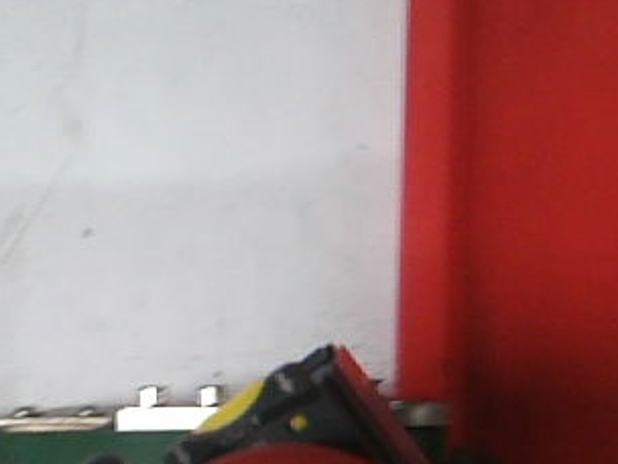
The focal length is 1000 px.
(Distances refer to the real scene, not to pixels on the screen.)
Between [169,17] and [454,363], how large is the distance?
142 mm

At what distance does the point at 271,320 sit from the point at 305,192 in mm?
41

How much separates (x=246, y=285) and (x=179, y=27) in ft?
0.283

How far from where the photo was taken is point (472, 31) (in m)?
0.309

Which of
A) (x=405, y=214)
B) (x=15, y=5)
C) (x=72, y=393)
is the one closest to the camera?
(x=405, y=214)

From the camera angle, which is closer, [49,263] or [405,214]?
[405,214]

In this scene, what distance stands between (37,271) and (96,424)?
3.42 inches

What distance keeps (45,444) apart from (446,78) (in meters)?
0.145

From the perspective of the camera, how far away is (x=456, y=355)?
0.915 ft

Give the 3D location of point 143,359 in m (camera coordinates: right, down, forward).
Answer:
(-0.051, 0.039, 0.303)

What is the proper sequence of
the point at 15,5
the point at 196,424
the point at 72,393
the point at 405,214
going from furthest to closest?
the point at 15,5 → the point at 72,393 → the point at 405,214 → the point at 196,424

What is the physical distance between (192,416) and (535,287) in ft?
0.392

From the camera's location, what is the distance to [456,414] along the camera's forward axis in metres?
0.278

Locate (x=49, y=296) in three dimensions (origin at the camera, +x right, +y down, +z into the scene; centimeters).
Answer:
(-8.0, 2.0, 30.8)

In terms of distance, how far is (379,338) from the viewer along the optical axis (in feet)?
0.987

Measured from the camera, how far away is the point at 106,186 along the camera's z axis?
0.313m

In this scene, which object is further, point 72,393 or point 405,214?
point 72,393

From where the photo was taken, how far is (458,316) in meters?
0.282

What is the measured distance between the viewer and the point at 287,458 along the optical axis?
100 mm

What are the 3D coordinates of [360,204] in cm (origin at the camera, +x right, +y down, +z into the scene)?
(1.6, -0.8, 30.9)

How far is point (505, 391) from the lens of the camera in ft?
0.966

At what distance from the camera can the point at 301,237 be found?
0.308 meters

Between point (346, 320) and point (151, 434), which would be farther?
point (346, 320)
